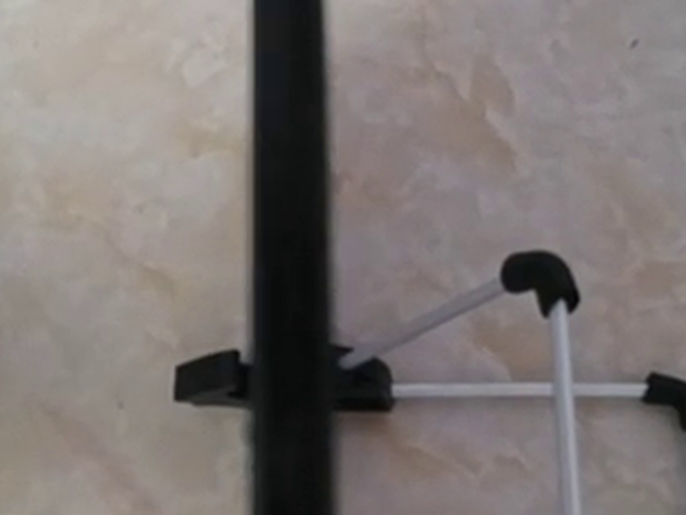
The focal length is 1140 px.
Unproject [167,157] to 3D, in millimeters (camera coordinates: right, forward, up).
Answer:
(-67, 436, 39)

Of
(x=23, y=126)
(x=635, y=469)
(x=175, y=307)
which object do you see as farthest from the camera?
(x=23, y=126)

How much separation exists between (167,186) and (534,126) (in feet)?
0.463

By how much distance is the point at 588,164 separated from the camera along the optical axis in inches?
16.73

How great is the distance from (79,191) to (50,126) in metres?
0.032

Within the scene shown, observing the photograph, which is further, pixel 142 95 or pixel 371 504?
pixel 142 95

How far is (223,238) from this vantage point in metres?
0.422

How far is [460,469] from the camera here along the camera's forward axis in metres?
0.386

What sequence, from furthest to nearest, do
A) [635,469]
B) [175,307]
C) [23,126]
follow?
[23,126] → [175,307] → [635,469]

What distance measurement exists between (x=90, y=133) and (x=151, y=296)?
75 mm

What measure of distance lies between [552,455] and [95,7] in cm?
25.6

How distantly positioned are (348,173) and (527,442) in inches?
4.73

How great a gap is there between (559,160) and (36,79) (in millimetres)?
209

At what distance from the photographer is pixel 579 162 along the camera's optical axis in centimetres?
42.5

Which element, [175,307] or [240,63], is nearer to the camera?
[175,307]

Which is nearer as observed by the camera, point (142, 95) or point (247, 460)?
point (247, 460)

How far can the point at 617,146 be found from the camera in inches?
16.81

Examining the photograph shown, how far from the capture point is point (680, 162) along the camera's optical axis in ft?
1.389

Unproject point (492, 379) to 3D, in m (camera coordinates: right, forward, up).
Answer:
(0.052, 0.397, -0.042)

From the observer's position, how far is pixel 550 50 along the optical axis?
0.444 metres

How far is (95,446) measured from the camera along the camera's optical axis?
0.396m

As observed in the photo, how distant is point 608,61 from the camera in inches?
17.34

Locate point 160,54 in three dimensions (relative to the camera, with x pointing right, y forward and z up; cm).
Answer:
(-7.3, 45.3, 8.2)
